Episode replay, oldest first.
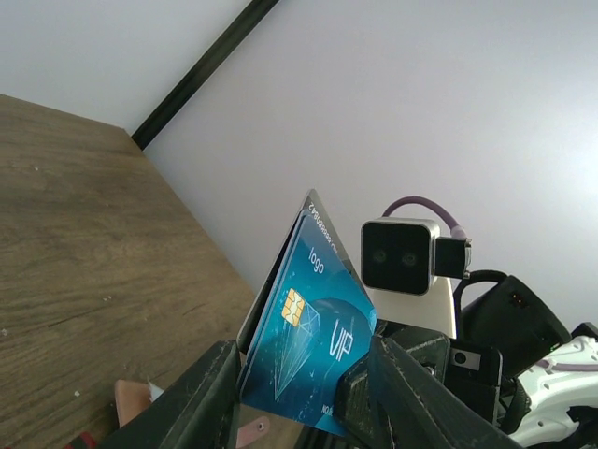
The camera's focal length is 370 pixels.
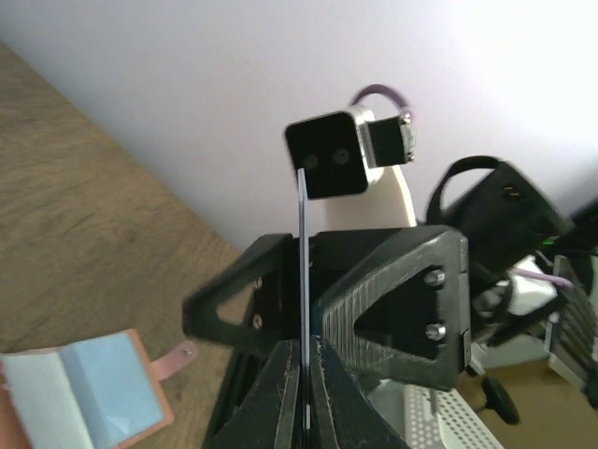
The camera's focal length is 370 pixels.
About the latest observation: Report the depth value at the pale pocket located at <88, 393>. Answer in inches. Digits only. 12.3
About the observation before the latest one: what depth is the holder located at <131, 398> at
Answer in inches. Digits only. 13.9
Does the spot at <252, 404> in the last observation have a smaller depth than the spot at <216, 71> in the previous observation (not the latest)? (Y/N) Y
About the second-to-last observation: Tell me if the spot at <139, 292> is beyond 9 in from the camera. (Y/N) Y
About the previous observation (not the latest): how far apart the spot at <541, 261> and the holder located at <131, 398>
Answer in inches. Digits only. 27.3
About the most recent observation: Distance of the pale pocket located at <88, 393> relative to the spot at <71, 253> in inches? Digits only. 6.4
